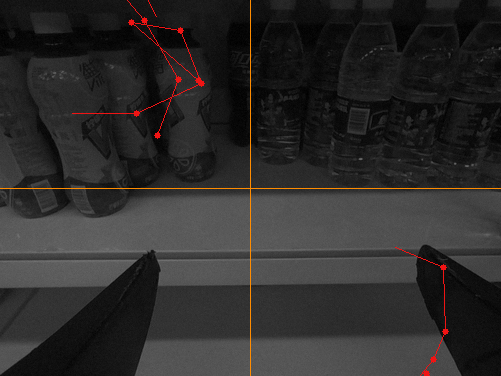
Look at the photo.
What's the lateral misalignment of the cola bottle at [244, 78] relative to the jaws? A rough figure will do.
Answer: Left 24 mm.
